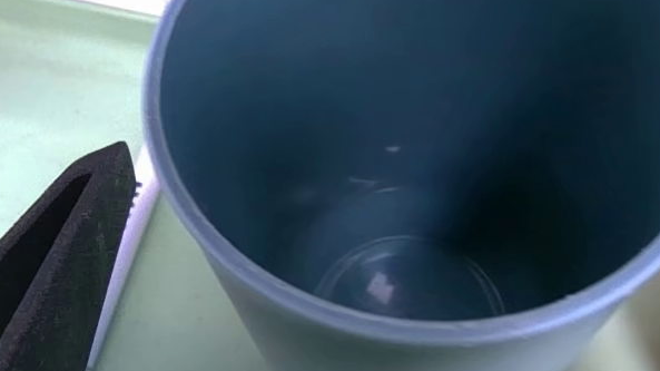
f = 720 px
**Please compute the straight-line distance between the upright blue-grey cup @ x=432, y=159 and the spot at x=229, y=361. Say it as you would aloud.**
three inches

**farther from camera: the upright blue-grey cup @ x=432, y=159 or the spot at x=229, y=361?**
the spot at x=229, y=361

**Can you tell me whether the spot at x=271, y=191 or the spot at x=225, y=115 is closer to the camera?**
the spot at x=225, y=115

